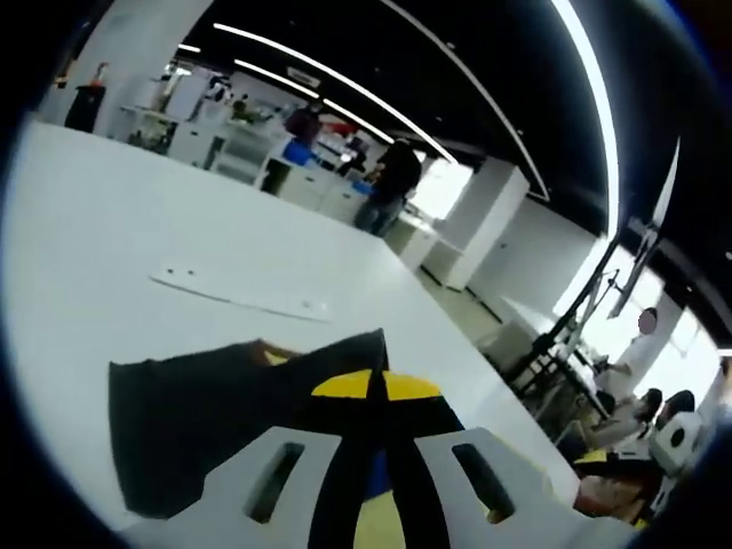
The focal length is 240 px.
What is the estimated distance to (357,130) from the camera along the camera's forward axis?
544.2 cm

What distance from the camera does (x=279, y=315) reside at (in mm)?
333

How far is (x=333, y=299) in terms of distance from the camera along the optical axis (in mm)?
456

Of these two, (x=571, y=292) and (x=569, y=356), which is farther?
(x=571, y=292)

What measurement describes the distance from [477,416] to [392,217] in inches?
87.65

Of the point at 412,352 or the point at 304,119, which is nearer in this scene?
the point at 412,352

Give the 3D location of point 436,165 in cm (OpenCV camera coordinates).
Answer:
(146.4, -253.5, 543.7)

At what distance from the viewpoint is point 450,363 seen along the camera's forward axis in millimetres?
475

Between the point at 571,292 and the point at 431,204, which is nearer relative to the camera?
the point at 571,292

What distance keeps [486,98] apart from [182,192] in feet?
10.63

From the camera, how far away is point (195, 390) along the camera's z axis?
0.520ft

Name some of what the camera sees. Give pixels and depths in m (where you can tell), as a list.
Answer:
- thin white strip [246, 295]: 0.322 m
- table [103, 228]

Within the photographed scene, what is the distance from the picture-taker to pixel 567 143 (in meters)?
2.07

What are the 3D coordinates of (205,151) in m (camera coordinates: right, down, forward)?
(-1.405, -0.965, 1.453)

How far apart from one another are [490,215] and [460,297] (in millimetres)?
1568

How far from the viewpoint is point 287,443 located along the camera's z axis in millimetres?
53

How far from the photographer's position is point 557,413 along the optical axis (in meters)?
1.17

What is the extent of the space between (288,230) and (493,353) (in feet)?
6.97
